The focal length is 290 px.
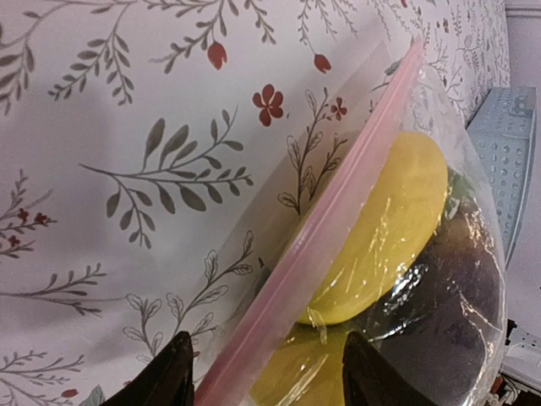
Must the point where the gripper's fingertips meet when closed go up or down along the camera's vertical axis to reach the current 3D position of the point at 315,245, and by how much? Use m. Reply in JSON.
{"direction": "up", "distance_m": 0.039}

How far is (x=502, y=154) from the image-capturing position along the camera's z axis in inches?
9.68

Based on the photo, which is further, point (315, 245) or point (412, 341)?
point (412, 341)

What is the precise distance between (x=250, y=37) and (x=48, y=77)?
0.256 feet

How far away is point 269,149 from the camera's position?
0.409 ft

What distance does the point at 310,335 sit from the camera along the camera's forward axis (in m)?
0.10

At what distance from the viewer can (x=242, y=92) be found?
11.0 centimetres

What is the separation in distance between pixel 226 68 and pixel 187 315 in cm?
10.6

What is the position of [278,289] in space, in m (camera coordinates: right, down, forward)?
(0.003, 0.024, 0.075)

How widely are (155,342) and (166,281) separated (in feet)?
0.11

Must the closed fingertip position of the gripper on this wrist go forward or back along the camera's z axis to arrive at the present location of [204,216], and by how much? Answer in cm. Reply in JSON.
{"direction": "forward", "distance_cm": 2.1}

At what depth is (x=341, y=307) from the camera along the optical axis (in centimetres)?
10.1

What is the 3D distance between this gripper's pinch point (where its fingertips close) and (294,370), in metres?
0.02

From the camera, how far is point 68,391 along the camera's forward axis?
0.09 m

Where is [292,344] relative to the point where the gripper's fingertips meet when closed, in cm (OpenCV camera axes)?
(0.9, 0.5, 1.1)

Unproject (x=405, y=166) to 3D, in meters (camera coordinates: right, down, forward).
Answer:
(0.058, -0.014, 0.113)

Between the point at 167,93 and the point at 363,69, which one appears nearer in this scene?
the point at 167,93

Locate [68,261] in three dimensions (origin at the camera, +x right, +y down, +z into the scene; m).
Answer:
(-0.071, 0.022, 0.084)

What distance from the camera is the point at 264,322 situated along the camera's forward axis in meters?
0.07

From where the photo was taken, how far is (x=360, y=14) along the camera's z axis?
13.9 cm

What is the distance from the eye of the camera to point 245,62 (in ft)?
0.35

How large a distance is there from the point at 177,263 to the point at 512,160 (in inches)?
13.37

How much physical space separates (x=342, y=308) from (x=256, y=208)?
0.06 m

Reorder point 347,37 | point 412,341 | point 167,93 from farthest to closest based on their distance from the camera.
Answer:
point 347,37 → point 412,341 → point 167,93

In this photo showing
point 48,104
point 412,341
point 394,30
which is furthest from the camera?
point 394,30

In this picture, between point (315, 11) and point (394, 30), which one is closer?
point (315, 11)
